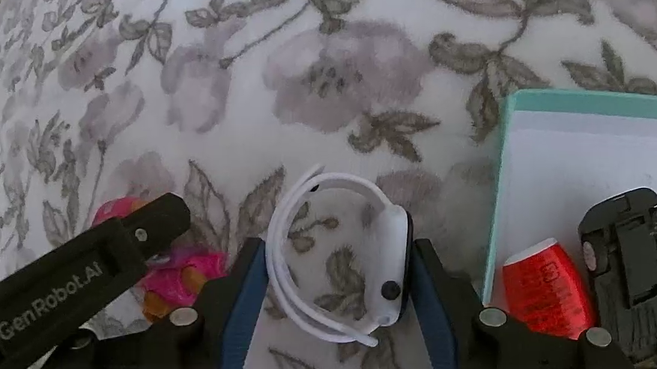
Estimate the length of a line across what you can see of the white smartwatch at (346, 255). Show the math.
Actual size ~ 4.5 cm
Opposite edges: (265, 247), (406, 262)
Size in pixels = sqrt((406 - 265)**2 + (262 - 247)**2) = 142 px
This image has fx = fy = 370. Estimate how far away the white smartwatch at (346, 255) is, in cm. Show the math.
Distance = focal length * actual size / size in pixels = 370 * 4.5 / 142 = 11.7 cm
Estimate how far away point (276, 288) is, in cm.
11.0
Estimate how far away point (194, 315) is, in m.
0.073
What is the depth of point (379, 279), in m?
0.110
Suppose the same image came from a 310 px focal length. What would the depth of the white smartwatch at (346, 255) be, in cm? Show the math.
Distance = focal length * actual size / size in pixels = 310 * 4.5 / 142 = 9.8 cm
